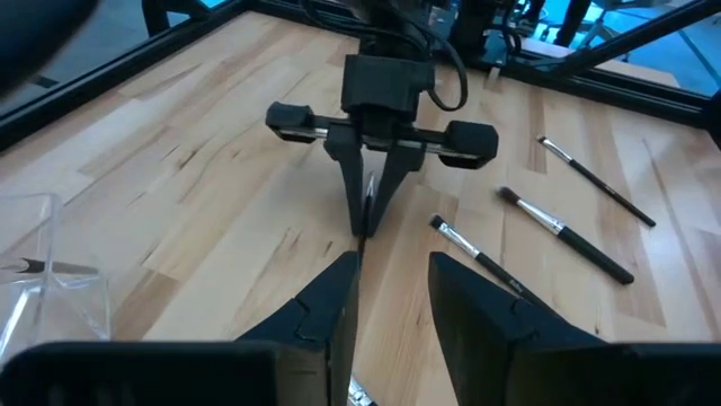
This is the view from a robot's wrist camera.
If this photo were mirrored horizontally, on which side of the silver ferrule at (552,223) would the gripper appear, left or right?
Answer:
Right.
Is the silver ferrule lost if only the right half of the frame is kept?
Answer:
No.
